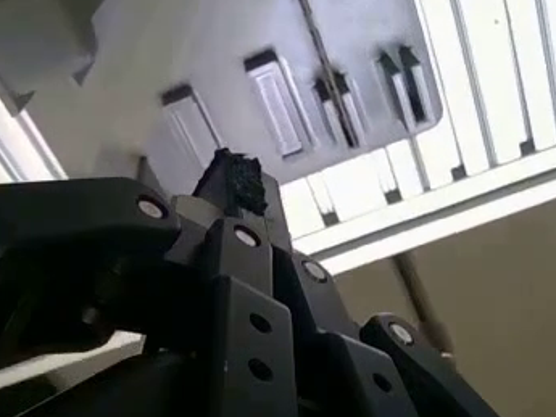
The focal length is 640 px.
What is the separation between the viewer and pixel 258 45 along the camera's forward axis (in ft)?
1.066

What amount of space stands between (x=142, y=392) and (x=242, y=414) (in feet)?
0.045

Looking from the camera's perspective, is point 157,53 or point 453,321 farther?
point 453,321

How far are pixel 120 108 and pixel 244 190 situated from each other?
210 millimetres

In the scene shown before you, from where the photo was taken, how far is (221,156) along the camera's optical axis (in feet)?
0.526

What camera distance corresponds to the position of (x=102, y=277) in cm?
10.1

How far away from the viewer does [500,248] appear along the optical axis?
1.369m

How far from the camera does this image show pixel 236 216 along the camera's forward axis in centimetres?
13.3

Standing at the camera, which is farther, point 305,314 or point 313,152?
point 313,152

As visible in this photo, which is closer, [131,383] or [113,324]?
[131,383]

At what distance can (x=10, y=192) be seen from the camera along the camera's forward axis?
0.091 metres

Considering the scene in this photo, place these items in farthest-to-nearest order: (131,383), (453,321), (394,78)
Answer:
(453,321) > (394,78) > (131,383)

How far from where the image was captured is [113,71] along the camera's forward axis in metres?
0.325

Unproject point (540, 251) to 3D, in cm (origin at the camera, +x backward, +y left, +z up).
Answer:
(-138.0, -54.6, -9.2)

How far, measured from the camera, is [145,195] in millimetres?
111

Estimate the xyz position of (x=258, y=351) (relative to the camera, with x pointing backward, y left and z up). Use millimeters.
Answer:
(-85, 3, -19)

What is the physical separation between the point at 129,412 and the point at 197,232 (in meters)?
0.050

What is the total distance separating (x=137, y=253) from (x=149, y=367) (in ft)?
0.082

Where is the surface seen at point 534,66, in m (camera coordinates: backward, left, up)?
(-0.351, -0.135, 0.075)

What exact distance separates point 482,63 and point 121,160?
20.2cm

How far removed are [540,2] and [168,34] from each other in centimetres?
18.8

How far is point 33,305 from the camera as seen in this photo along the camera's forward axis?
0.093 meters

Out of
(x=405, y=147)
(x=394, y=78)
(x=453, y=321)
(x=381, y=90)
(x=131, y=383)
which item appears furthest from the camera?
(x=453, y=321)
